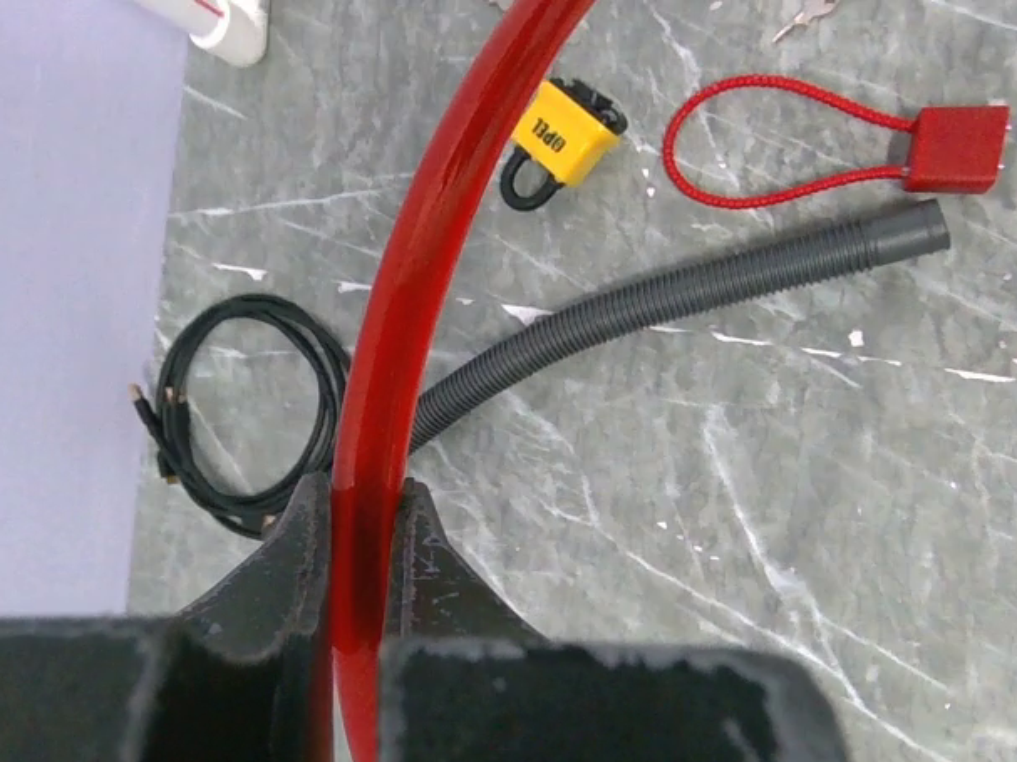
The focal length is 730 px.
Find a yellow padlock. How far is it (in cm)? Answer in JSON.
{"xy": [568, 129], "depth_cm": 36.6}
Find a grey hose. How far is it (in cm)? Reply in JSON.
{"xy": [865, 243], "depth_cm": 31.5}
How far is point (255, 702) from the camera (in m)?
0.045
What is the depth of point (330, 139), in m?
0.466
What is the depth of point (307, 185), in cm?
47.6
